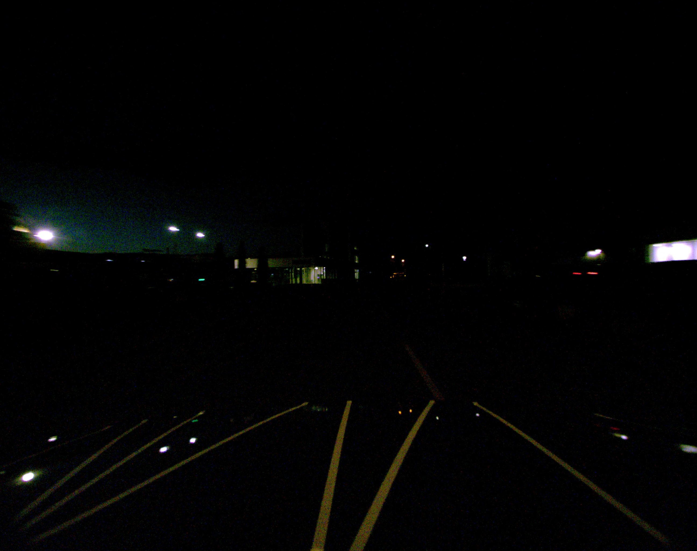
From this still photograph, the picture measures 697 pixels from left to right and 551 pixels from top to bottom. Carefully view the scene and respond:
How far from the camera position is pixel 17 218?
16.1m

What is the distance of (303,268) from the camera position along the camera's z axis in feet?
154

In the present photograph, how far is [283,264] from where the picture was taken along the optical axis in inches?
1696

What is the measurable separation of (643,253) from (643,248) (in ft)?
1.43

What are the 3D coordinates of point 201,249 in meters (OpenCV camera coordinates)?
(-21.63, -4.21, 35.76)

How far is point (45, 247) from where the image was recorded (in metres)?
37.7

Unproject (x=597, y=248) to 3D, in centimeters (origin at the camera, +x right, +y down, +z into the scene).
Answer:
(3951, -475, 3912)

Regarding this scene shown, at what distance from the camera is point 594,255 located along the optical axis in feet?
105

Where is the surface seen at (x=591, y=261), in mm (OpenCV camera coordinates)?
(31717, -2207, 32144)

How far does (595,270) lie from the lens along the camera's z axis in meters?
16.8

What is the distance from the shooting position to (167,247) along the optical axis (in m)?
63.9

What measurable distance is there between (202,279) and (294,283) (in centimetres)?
2427

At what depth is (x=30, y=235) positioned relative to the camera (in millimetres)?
16204

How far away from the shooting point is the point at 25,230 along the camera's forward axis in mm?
15910
